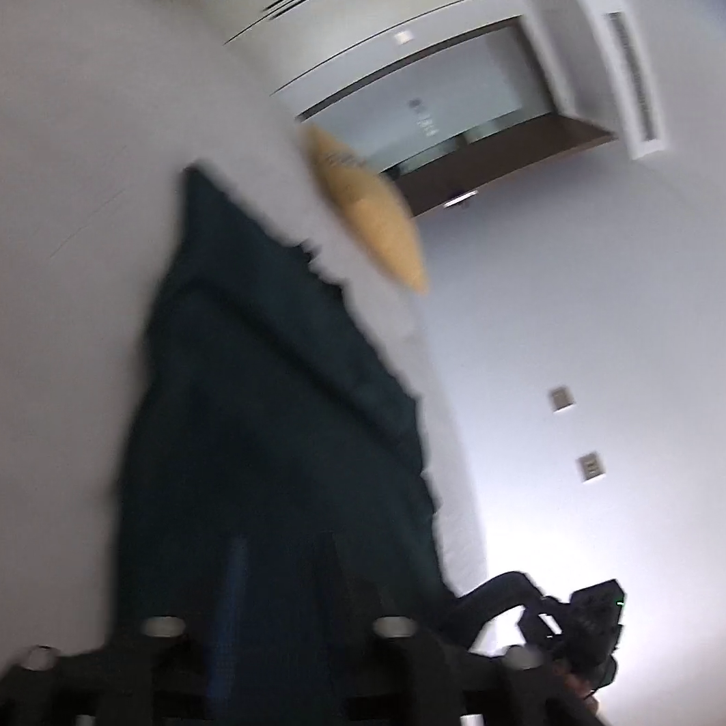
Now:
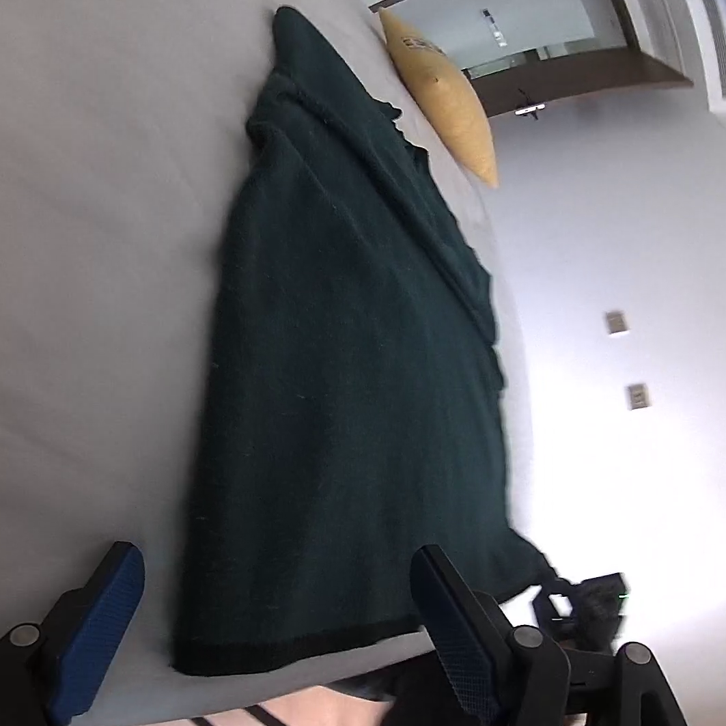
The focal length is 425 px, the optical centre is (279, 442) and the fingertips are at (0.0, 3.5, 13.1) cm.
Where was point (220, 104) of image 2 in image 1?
[119, 322]
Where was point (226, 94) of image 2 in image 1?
[126, 307]
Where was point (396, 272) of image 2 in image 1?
[299, 446]
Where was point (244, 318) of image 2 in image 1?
[140, 556]
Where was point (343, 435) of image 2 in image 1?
[242, 632]
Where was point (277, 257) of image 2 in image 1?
[170, 483]
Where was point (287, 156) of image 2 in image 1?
[179, 366]
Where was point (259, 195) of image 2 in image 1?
[152, 422]
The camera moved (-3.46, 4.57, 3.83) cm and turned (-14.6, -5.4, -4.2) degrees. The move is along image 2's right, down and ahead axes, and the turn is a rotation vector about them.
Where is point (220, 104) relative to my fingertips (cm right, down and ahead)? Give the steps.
Same point in image 1: (119, 322)
Lens distortion: too large to triangulate
Depth ≈ 16.9 cm
Right of the camera ≈ -3.1 cm
Down from the camera ≈ -17.8 cm
Offset = (right, down, depth) - fingertips = (-3.1, -17.8, 16.9) - (0.0, 3.5, 13.1) = (-3.1, -21.3, 3.8) cm
Between the fingers? no
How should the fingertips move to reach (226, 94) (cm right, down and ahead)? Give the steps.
Same point in image 1: (126, 307)
Lens distortion: too large to triangulate
Depth ≈ 17.3 cm
Right of the camera ≈ -2.9 cm
Down from the camera ≈ -19.0 cm
Offset = (right, down, depth) - fingertips = (-2.9, -19.0, 17.3) - (0.0, 3.5, 13.1) = (-2.9, -22.5, 4.2) cm
Between the fingers? no
